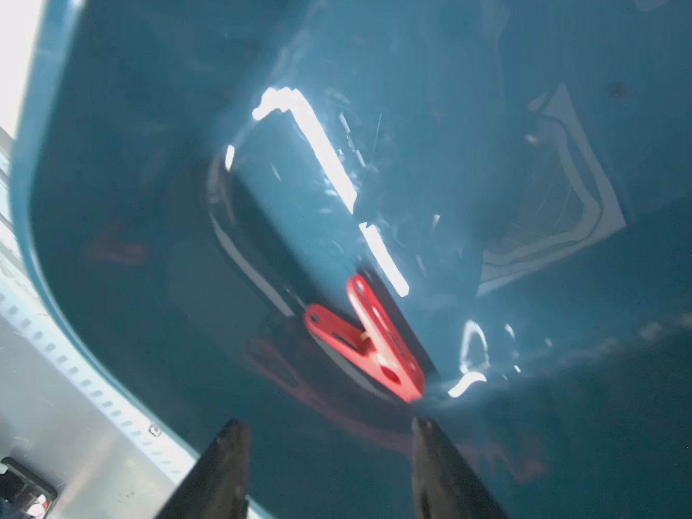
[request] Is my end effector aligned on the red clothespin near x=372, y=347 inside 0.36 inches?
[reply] no
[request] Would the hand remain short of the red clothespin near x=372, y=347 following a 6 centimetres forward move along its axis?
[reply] no
